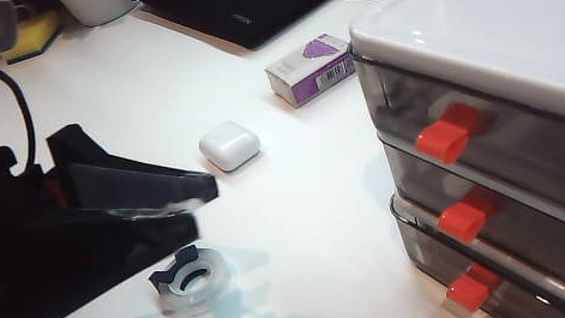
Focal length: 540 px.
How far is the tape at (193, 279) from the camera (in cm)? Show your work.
True size ≈ 5.1 cm
Edges: (157, 291), (228, 267)
Apparent size = √((228 − 157)² + (291 − 267)²) = 75 px
Depth = focal length × true size ÷ apparent size = 540 × 5.1 ÷ 75 = 36.7 cm
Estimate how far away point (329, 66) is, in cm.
51.4
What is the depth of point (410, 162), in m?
0.274
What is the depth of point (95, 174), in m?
0.255
